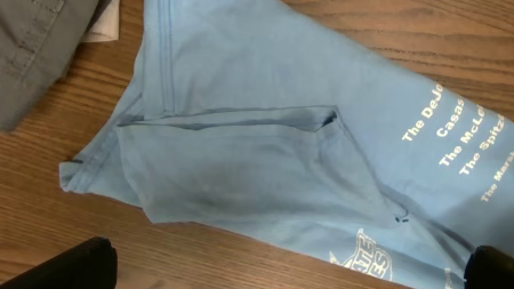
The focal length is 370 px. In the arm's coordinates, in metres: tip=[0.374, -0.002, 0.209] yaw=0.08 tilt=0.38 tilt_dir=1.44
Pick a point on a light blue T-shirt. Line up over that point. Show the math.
Light blue T-shirt: at (278, 138)
Going straight down, the gripper lands at: (271, 147)
Offset right in the picture ≈ 0.005 m
Offset up in the picture ≈ 0.007 m
Picture right, in the arm's axes = (cos(yaw), sin(yaw)) = (cos(0.08), sin(0.08)) = (0.997, 0.080)
Picture up, in the arm's axes = (-sin(yaw), cos(yaw)) = (-0.080, 0.997)
Move = offset right × picture right + offset up × picture up = 0.005 × (0.997, 0.080) + 0.007 × (-0.080, 0.997) = (0.004, 0.007) m
Goal = tip + move = (0.374, -0.002) + (0.004, 0.007) = (0.378, 0.005) m
Length of the move = √(0.004² + 0.007²) = 0.008 m
Lined up to begin with (within 0.02 m)? 0.008 < 0.02, so yes
